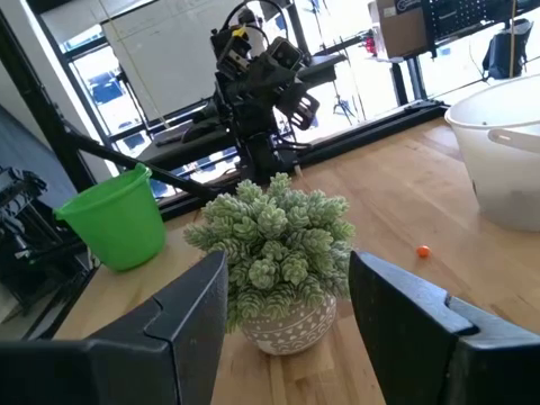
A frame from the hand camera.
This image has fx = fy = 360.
Tell me the sideways distance I'd have to cover to line up with the white bucket at pixel [530, 125]. [centimetres] 20.8 centimeters right
The white bucket at pixel [530, 125] - up or down from the tool axis in the wrist image? Up
How far past the fingertips, in the pointing direction, is the white bucket at pixel [530, 125]? [centimetres] 19.9 centimeters
